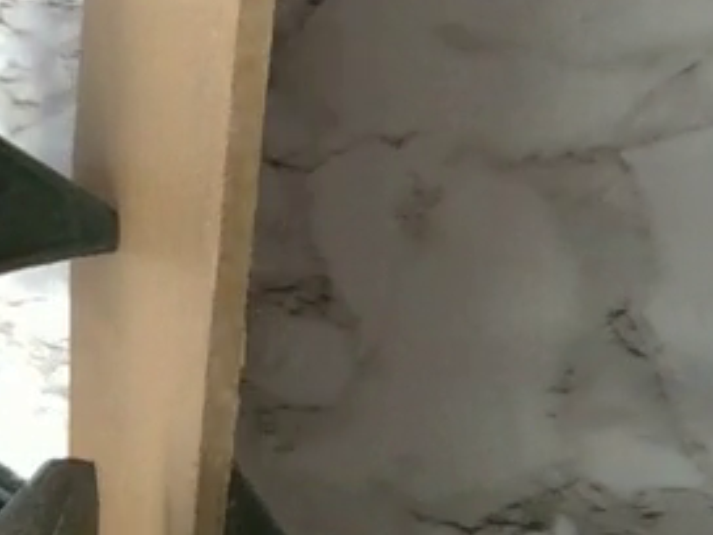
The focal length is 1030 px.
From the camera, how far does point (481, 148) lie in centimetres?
25.2

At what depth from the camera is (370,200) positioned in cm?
27.5

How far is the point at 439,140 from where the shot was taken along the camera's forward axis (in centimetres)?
25.9

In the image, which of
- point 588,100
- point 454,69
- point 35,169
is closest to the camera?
point 588,100

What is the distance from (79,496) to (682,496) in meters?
0.147

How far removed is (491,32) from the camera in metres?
0.246

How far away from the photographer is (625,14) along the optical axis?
22.6 cm

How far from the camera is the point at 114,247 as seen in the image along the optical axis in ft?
0.943

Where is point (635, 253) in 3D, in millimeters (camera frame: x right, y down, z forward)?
(58, -3, 230)

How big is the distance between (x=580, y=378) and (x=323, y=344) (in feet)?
0.255

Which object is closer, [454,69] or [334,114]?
[454,69]

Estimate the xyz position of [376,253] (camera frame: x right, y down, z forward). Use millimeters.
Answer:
(4, -3, 275)

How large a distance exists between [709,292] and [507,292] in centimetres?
4.7

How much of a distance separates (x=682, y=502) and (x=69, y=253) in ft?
0.558

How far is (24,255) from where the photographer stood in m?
0.280

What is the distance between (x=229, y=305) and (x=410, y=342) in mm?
173

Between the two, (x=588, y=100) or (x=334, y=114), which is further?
(x=334, y=114)

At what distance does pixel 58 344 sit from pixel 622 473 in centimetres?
22.8

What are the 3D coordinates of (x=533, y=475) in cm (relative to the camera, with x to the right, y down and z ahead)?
(4.1, 5.0, 25.1)

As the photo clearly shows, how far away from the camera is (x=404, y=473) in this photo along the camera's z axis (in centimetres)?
27.7

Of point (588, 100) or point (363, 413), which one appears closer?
point (588, 100)

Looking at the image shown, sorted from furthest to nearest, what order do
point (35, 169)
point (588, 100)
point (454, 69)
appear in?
point (35, 169) → point (454, 69) → point (588, 100)

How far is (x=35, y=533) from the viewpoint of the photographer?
0.341 ft
